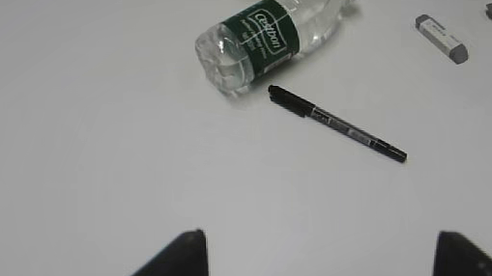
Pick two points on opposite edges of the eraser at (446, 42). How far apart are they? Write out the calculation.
True size ≈ 6.7 cm
Edges: (418, 17), (466, 60)
Size in pixels = √((466 − 418)² + (60 − 17)²) = 64 px
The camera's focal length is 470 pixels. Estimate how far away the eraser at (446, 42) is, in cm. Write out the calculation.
Distance from the camera = focal length × true size ÷ size in pixels = 470 × 6.7 ÷ 64 = 49.2 cm
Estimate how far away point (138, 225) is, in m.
0.37
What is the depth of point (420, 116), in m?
0.43
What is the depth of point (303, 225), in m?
0.37
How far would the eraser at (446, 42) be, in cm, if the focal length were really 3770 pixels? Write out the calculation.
Distance from the camera = focal length × true size ÷ size in pixels = 3770 × 6.7 ÷ 64 = 394.7 cm
